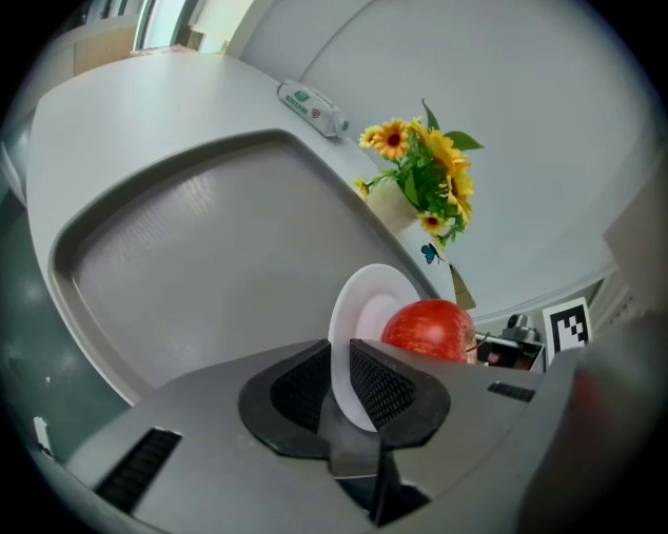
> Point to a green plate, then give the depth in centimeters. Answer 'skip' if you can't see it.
skip
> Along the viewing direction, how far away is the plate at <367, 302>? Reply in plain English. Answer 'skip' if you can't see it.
That's 13.4 cm.
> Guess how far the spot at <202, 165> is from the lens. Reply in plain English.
Somewhere near 10.0 cm.
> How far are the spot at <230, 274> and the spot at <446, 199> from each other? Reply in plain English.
Somewhere around 22.3 cm.
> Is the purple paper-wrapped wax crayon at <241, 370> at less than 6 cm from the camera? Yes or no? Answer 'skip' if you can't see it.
skip
